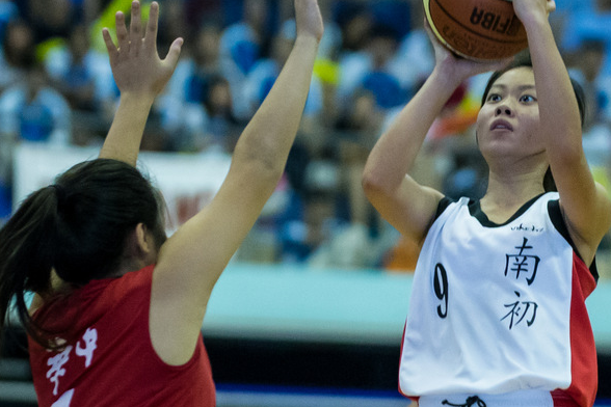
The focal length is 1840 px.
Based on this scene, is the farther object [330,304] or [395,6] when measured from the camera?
[395,6]

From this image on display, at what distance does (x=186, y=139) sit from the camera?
51.5ft

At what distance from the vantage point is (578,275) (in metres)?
5.50

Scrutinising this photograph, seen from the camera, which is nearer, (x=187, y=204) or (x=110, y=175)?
(x=110, y=175)

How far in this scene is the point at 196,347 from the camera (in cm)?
501

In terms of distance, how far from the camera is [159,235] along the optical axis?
5254 mm

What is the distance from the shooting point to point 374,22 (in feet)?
70.0

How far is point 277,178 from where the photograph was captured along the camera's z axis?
4992 millimetres

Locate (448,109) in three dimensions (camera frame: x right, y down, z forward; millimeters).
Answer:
(1331, -876, 17152)

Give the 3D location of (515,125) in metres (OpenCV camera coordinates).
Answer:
(0.65, -0.24, 5.70)

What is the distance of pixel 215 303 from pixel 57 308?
10.7 meters

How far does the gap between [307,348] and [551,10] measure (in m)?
9.95

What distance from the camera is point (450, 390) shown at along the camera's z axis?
5310mm

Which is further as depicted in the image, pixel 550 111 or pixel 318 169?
pixel 318 169

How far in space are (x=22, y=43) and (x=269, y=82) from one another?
271cm

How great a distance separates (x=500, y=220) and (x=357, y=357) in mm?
9711

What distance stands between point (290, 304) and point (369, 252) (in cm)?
88

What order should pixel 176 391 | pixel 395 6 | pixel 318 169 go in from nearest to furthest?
pixel 176 391 < pixel 318 169 < pixel 395 6

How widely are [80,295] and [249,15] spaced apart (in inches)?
665

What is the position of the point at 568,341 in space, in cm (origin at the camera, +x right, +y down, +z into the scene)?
(76, 40, 531)

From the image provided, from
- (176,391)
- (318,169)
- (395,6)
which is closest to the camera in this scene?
(176,391)

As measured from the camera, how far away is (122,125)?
6.13 metres

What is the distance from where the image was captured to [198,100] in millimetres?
18785
